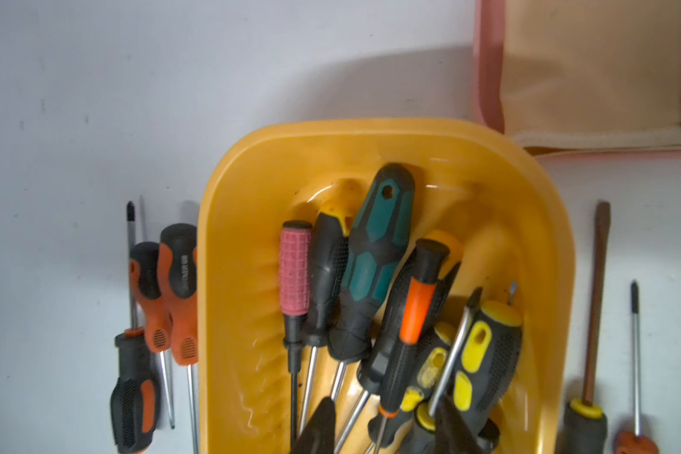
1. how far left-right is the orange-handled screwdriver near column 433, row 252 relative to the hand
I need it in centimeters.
2.3 cm to the right to line up with the orange-handled screwdriver near column 433, row 252.
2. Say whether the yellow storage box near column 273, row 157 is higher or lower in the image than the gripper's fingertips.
The yellow storage box near column 273, row 157 is higher in the image.
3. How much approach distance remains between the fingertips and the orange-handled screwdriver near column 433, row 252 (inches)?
2.1 in forward.
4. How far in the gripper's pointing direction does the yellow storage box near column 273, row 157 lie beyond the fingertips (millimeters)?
Still 82 mm.
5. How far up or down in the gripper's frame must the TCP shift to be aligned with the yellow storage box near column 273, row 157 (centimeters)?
The TCP, moving up or down in the end effector's frame to center on the yellow storage box near column 273, row 157, needs to go 6.1 cm up.
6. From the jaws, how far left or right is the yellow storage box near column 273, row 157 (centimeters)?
5.4 cm to the left, approximately.
